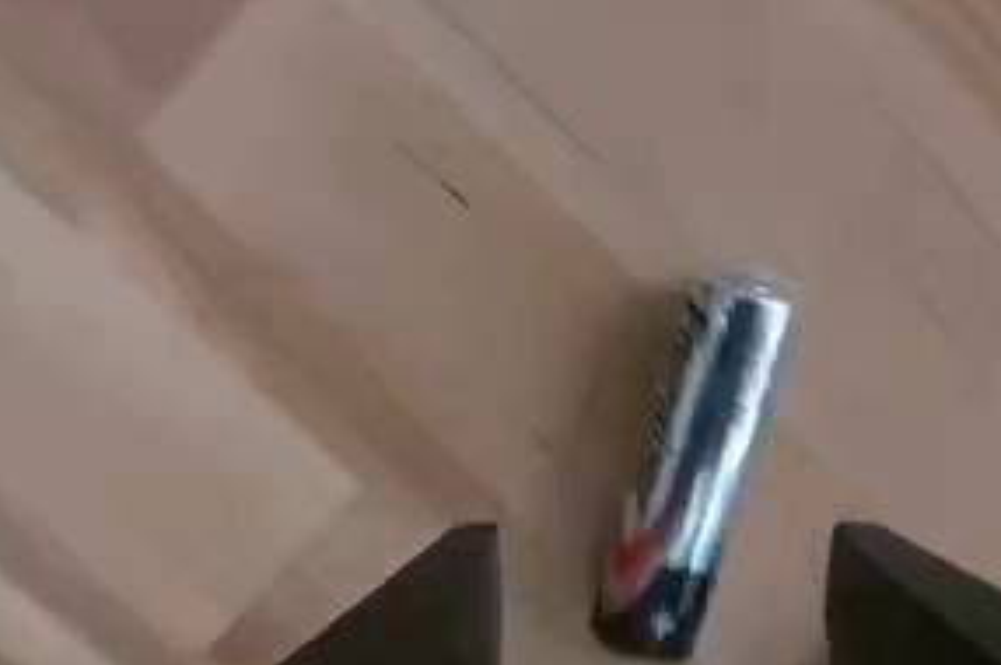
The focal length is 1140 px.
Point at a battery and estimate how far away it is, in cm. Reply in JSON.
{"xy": [719, 379], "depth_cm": 13.8}
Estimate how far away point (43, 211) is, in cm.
13.6
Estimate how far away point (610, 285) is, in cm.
13.9
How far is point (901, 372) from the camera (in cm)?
14.2
